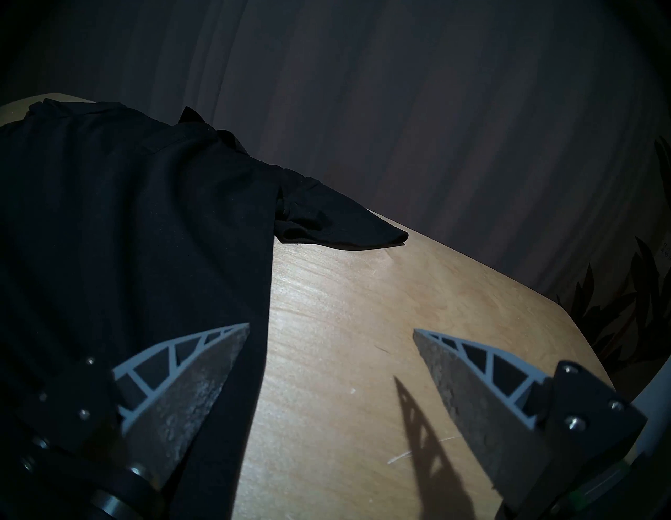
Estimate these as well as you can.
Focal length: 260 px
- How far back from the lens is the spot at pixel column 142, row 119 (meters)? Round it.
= 0.35
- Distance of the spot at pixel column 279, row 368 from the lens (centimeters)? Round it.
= 12
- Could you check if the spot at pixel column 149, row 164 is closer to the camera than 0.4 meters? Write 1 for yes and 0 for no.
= 1
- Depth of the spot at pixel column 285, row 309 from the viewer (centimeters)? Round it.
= 15
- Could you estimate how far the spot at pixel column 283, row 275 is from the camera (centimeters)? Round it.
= 18
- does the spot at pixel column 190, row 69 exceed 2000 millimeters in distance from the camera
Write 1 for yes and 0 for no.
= 0
